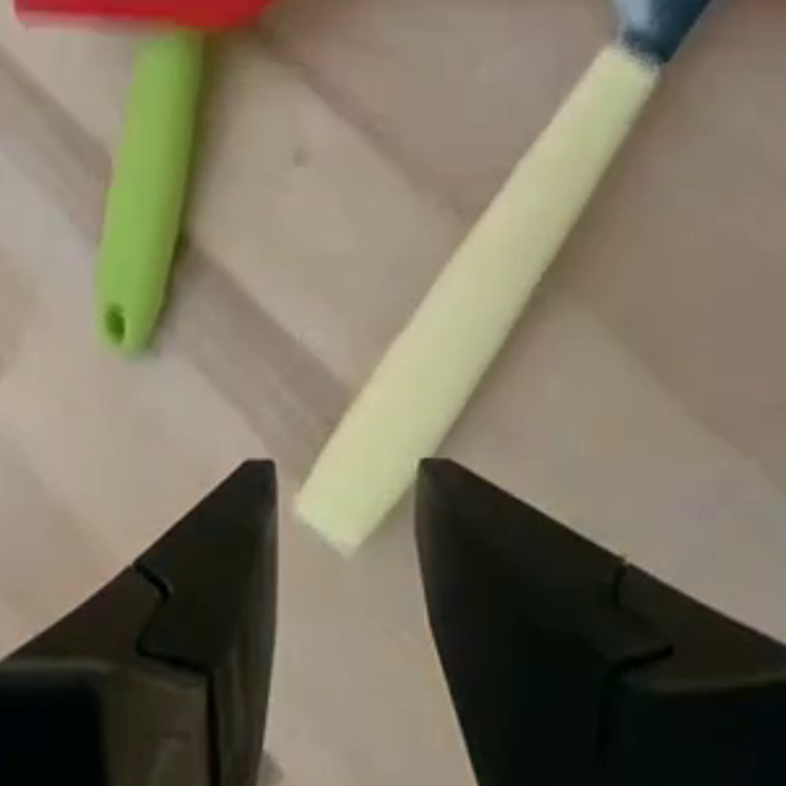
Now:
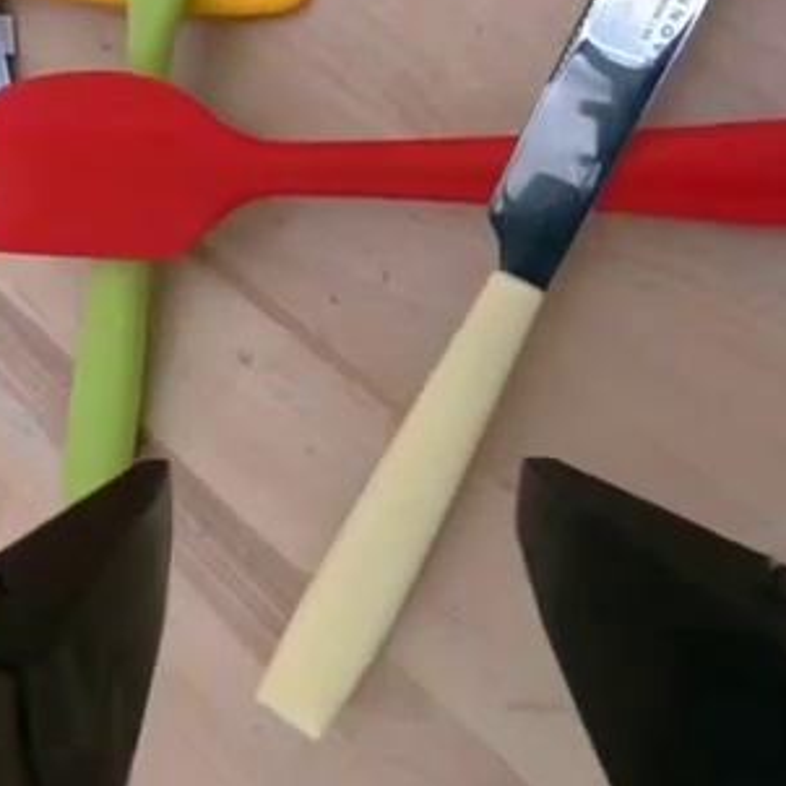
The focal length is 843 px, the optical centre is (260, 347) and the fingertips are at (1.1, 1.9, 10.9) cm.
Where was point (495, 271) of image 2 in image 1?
[605, 48]
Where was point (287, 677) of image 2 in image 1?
[324, 494]
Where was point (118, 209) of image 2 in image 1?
out of view
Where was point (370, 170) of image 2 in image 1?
out of view
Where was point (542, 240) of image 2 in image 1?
[671, 2]
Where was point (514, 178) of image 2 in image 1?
out of view
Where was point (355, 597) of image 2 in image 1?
[404, 411]
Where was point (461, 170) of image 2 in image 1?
out of view
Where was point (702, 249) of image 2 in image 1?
out of view
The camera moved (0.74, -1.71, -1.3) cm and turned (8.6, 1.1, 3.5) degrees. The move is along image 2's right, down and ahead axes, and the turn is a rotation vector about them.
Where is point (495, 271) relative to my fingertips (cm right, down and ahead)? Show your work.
Match in image 1: (605, 48)
Lens distortion: small
With the camera's turn undone = (605, 48) rotated by (-8.6, -1.1, -3.5) degrees = (558, 167)
Shift in y = 167 - 271 = -104 px
Pixels from centre = 167 - 347 = -180 px
Depth = (focal length × move down - pixels from centre × move ahead) / shift = (843 × (-1.71) - (-180) × (-1.3)) / (-104) = (-1441.53 - 234) / (-104) = -1675.53 / (-104) = 16.1 cm
Right of the camera = (x - centre x) × depth / focal length = (495 - 260) × 16.1 / 843 = 4.5 cm
Down from the camera = (y - centre y) × depth / focal length = (271 - 347) × 16.1 / 843 = -1.5 cm
Offset = (right, down, depth) - fingertips = (4.5, -1.5, 16.1) - (1.1, 1.9, 10.9) = (3.4, -3.4, 5.2) cm
Between the fingers? no
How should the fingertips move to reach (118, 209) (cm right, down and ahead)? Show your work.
Match in image 1: out of view, so can't triangulate
Depth by eye ≈ 18.5 cm
Right of the camera = (x - centre x) × depth / focal length = (118 - 260) × 18.5 / 843 = -3.1 cm
Down from the camera = (y - centre y) × depth / focal length = (209 - 347) × 18.5 / 843 = -3.0 cm
Offset = (right, down, depth) - fingertips = (-3.1, -3.0, 18.5) - (1.1, 1.9, 10.9) = (-4.2, -4.9, 7.6) cm
Between the fingers? no
